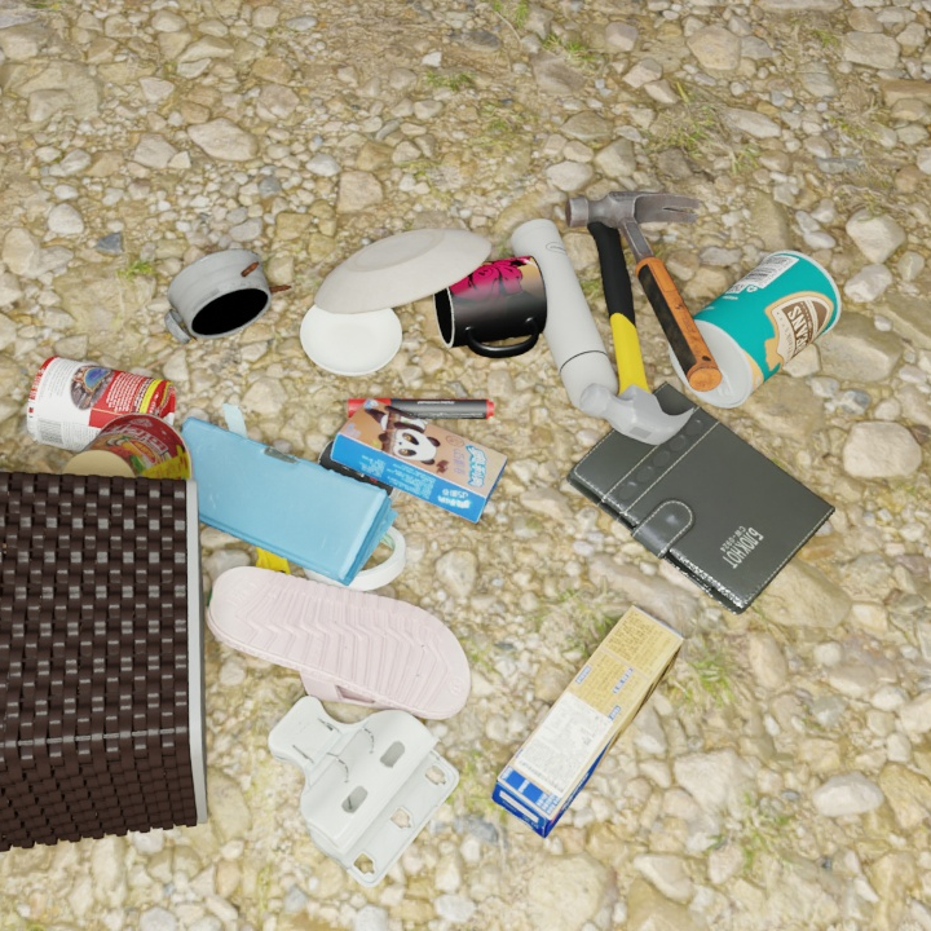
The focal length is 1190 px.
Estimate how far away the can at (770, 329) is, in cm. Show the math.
Edge pixels: (686, 385), (825, 268)
Physical span ≈ 18.3 cm
Span in the image = sqrt((825 - 686)^2 + (385 - 268)^2) = 182 px
Depth = focal length * physical span / span in the image = 1190 * 18.3 / 182 = 119.7 cm
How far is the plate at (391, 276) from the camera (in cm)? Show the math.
Edge pixels: (313, 302), (490, 243)
Physical span ≈ 19.0 cm
Span in the image = sqrt((490 - 313)^2 + (302 - 243)^2) = 187 px
Depth = focal length * physical span / span in the image = 1190 * 19.0 / 187 = 120.9 cm
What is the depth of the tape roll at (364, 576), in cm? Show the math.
Edge pixels: (308, 578), (402, 532)
Physical span ≈ 9.5 cm
Span in the image = sqrt((402 - 308)^2 + (578 - 532)^2) = 105 px
Depth = focal length * physical span / span in the image = 1190 * 9.5 / 105 = 107.7 cm
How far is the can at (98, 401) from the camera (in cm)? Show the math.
Edge pixels: (30, 391), (172, 422)
Physical span ≈ 13.9 cm
Span in the image = sqrt((172 - 30)^2 + (422 - 391)^2) = 145 px
Depth = focal length * physical span / span in the image = 1190 * 13.9 / 145 = 114.1 cm
